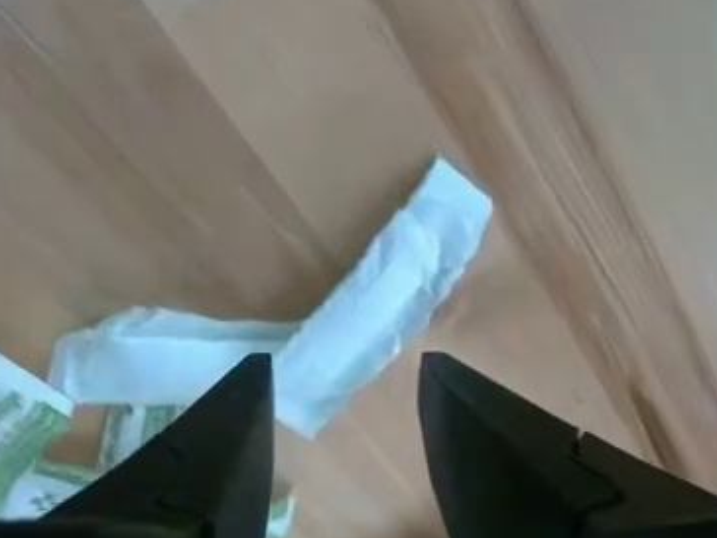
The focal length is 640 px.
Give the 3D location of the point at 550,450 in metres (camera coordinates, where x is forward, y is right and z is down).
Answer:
(0.072, 0.021, 0.020)

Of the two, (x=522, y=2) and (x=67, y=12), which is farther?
(x=522, y=2)

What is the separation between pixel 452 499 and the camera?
0.092 metres

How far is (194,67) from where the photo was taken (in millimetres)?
103

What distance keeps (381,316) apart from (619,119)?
6.1cm

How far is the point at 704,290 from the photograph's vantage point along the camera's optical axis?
0.510 feet

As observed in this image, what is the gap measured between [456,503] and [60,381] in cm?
7.3

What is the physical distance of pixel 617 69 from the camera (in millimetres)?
128

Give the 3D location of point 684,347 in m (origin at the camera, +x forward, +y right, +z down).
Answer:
(0.160, 0.078, 0.019)

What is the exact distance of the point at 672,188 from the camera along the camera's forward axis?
0.467ft

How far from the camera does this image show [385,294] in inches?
4.98

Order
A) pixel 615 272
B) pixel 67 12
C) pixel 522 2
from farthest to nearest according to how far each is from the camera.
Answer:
1. pixel 615 272
2. pixel 522 2
3. pixel 67 12

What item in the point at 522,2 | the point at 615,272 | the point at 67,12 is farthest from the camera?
the point at 615,272

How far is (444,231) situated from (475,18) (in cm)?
3.9

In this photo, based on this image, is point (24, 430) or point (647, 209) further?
point (647, 209)

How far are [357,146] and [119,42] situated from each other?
44 millimetres

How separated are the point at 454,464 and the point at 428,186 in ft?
0.177

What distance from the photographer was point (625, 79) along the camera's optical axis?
129 mm

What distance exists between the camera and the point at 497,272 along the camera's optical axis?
136 mm

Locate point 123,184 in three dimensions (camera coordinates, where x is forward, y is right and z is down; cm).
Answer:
(10.6, -4.0, -1.4)

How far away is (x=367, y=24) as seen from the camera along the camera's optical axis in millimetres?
110

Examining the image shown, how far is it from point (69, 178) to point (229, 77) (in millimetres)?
31

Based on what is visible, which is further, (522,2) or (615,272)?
(615,272)
